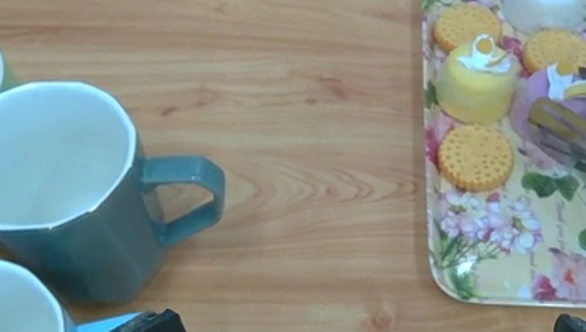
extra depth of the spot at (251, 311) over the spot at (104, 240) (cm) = 6.4
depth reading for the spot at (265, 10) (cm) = 52.0
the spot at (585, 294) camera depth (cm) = 37.2
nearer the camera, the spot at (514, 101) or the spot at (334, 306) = spot at (334, 306)
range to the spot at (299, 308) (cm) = 38.2
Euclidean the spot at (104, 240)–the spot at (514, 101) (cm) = 27.5
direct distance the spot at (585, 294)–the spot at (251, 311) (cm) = 19.6
